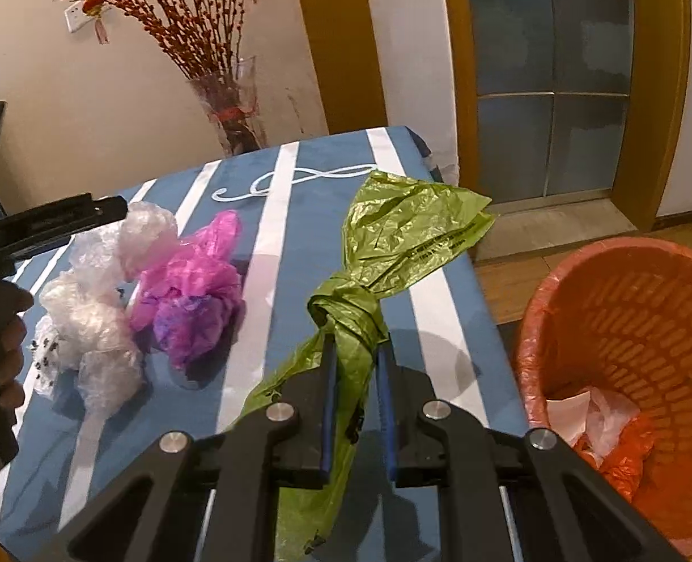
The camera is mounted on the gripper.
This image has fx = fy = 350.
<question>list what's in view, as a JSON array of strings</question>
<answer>["knotted bag", "crumpled bags", "striped tablecloth", "basket", "vase with red-berried stems", "door", "gripper"]</answer>
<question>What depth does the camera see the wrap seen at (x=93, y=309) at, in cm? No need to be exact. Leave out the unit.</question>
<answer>23</answer>
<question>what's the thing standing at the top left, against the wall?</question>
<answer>a vase of red-berried stems</answer>
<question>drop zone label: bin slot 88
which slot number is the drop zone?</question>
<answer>slot 88</answer>
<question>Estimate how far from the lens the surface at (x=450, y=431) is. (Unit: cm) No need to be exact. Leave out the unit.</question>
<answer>7</answer>
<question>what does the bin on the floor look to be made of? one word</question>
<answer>plastic</answer>
